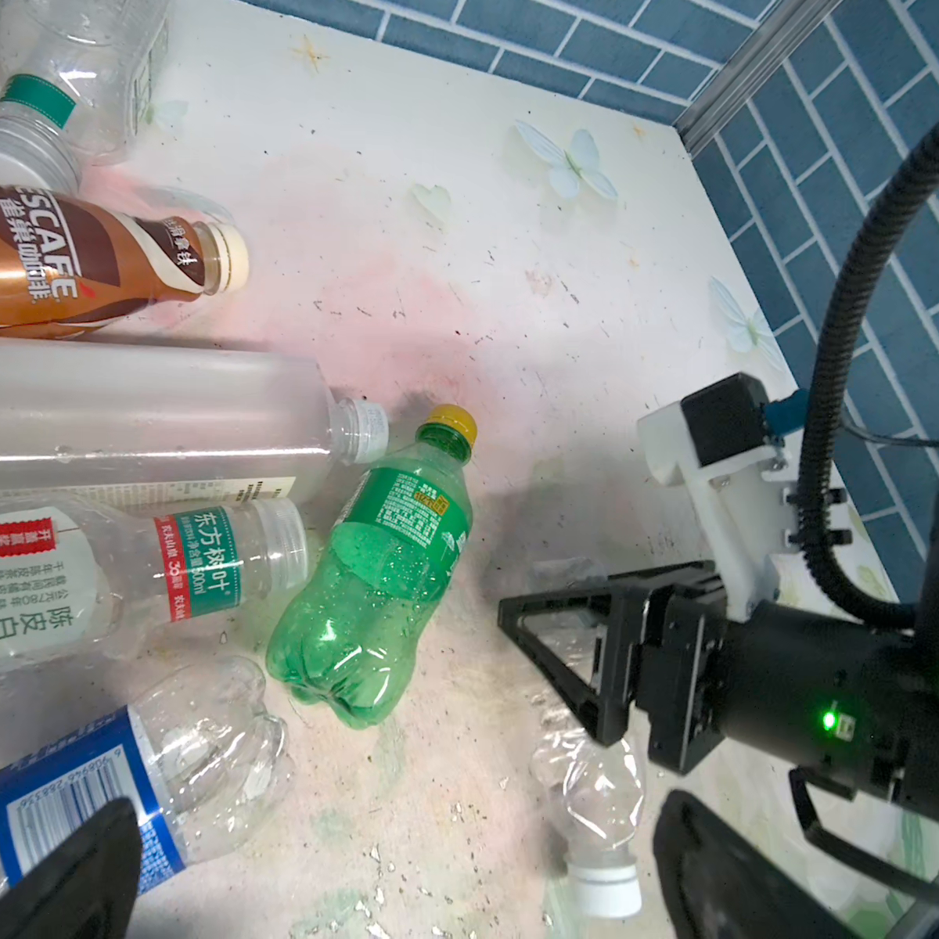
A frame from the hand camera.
- In a horizontally mirrored copy of this shot, the white cap seen at (606, 888) sits on which side of the green bottle seen at (345, 637), right or left?
- Left
- Does moving the white cap seen at (606, 888) a short way to the right in the image take it farther from the green bottle seen at (345, 637)?
- Yes
